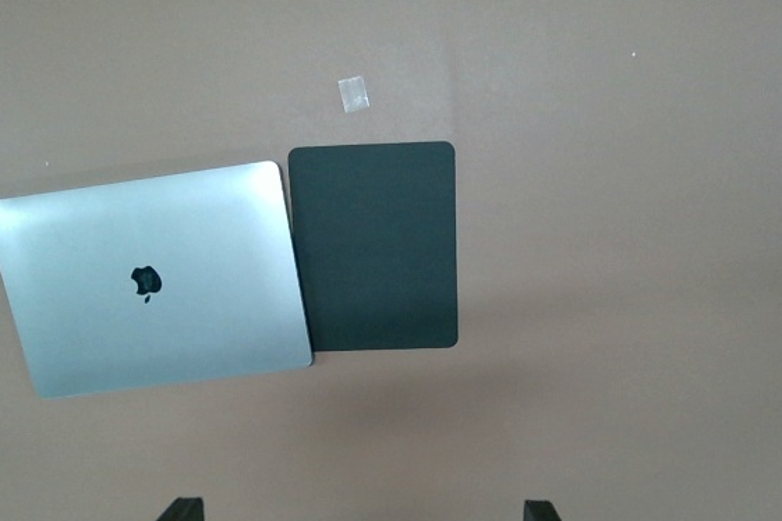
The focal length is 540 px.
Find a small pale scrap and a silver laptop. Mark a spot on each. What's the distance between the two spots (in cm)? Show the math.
Small pale scrap: pixel (353, 87), depth ≈ 51.0 cm
Silver laptop: pixel (161, 280), depth ≈ 54.2 cm
Offset across the image ≈ 26.8 cm
Depth offset = 54.2 − 51.0 = 3.2 cm
Distance = √(offset across the image² + depth offset²) = √(26.8² + 3.2²) = 27.0 cm
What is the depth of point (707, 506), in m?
0.598
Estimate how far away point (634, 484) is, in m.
0.595
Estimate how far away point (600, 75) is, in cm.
50.3
